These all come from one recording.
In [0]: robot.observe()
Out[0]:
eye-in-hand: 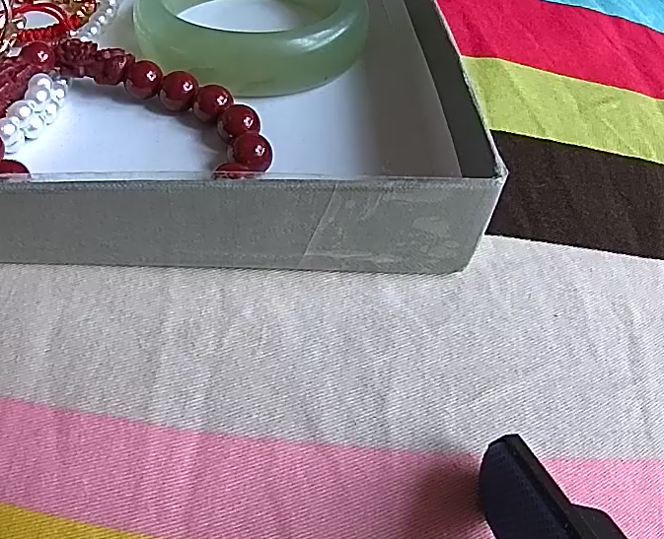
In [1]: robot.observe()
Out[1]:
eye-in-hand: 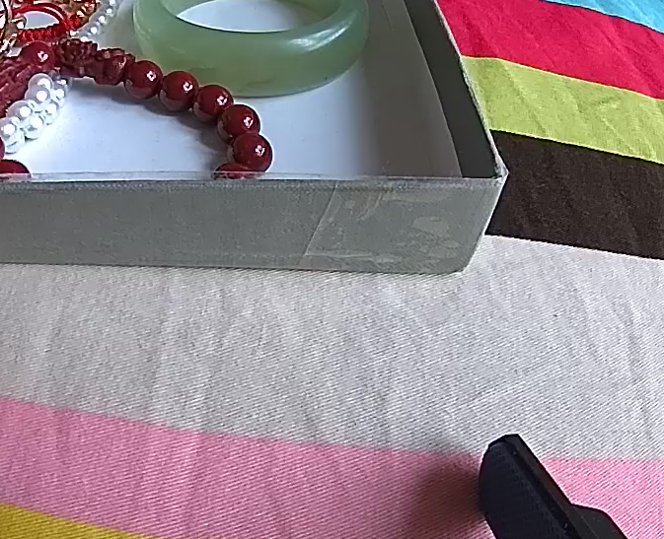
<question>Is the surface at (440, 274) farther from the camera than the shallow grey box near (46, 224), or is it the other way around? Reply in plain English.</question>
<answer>The farther one is the surface at (440, 274).</answer>
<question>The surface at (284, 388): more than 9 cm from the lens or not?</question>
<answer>Yes</answer>
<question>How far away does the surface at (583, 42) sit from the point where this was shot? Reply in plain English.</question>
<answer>I'd estimate 23.7 cm.</answer>
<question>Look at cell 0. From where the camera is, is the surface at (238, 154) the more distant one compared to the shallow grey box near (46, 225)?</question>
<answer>Yes</answer>
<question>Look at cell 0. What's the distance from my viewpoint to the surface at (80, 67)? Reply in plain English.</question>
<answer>Close to 16.3 cm.</answer>
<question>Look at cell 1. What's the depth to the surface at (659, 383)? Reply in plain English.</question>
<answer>It's roughly 13.8 cm from the lens.</answer>
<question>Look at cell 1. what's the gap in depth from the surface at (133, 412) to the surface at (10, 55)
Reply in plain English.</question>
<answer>Something like 4.6 cm.</answer>
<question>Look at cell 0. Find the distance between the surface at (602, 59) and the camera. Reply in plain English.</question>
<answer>Around 23.0 cm.</answer>
